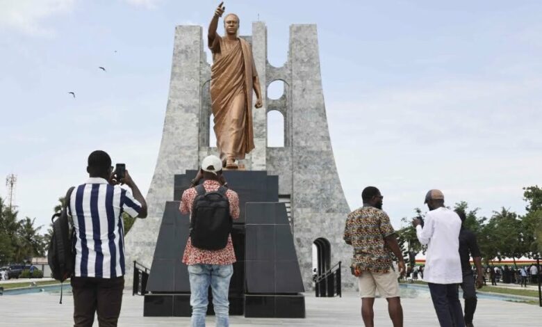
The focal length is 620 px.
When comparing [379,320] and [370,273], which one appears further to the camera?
[379,320]

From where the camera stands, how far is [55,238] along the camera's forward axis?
3.92 metres

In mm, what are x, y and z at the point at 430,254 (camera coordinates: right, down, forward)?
(1495, 856, 5781)

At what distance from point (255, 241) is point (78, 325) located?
4873 millimetres

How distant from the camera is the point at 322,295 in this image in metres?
22.0

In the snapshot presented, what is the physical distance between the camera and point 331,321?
27.7ft

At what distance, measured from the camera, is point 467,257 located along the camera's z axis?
273 inches

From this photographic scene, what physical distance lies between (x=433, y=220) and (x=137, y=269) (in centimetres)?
1494

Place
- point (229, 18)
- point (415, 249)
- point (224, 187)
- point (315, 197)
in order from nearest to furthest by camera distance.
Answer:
point (224, 187)
point (229, 18)
point (315, 197)
point (415, 249)

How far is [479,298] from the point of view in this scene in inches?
696

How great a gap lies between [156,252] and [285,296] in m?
1.88

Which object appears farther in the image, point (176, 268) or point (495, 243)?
point (495, 243)

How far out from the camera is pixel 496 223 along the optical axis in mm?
44062

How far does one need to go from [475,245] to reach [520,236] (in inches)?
1610

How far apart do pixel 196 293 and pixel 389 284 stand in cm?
196

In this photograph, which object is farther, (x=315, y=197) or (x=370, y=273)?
(x=315, y=197)

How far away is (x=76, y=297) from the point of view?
13.1 ft

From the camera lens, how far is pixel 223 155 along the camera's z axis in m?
10.0

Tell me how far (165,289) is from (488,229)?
36.2 metres

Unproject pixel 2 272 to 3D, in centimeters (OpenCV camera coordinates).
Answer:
(-1878, 760, 4312)

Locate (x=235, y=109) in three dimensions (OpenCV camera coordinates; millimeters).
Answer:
(-582, -877, 10039)

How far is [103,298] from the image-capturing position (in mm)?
3965

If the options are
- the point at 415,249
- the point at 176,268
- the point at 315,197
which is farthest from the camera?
the point at 415,249
